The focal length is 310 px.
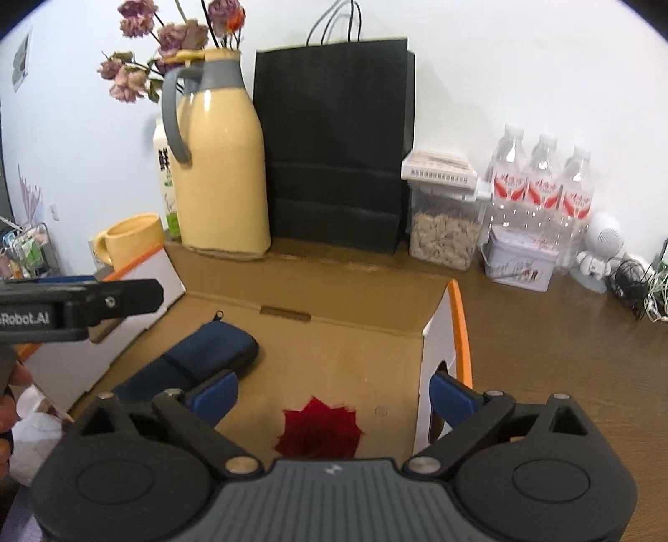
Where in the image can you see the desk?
[562,333]

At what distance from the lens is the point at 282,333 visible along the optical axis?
0.307 meters

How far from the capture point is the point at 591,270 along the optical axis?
407 mm

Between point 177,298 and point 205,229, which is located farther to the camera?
point 205,229

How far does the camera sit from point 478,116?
40.7 centimetres

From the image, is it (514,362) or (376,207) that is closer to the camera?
(514,362)

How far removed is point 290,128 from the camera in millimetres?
431

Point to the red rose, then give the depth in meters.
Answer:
[318, 431], 0.183 meters

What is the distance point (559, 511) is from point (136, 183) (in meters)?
1.020

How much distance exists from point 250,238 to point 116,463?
406mm

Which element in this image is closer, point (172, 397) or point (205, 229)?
point (172, 397)

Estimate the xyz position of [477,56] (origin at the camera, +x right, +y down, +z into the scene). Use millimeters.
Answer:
(233, -398, 347)

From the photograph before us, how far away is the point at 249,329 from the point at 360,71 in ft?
1.208

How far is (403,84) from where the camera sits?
326mm

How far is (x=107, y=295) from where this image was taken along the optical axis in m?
0.115

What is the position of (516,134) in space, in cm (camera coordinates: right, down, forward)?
(28.3, -26.0, 37.3)

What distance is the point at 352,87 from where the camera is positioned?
360 mm

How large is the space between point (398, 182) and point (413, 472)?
1.348ft

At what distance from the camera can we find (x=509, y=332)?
31.6 cm
